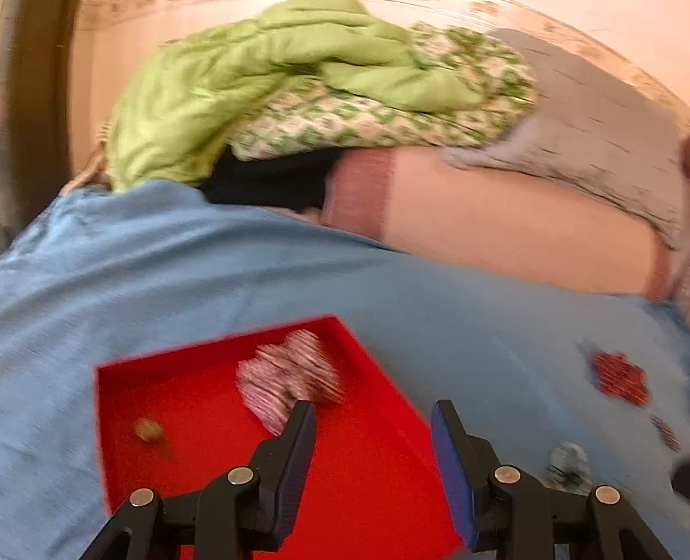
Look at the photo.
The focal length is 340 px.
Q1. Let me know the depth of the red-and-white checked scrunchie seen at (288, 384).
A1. approximately 25.2 centimetres

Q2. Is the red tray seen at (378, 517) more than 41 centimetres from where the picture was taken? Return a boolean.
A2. false

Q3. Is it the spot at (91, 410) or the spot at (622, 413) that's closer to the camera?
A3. the spot at (91, 410)

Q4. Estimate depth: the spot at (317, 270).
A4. approximately 46.4 centimetres

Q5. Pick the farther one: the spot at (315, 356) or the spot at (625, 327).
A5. the spot at (625, 327)

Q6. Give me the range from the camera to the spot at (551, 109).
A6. approximately 50.7 centimetres

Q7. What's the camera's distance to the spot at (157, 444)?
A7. approximately 21.3 centimetres

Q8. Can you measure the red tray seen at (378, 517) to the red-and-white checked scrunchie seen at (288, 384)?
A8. approximately 12.1 centimetres

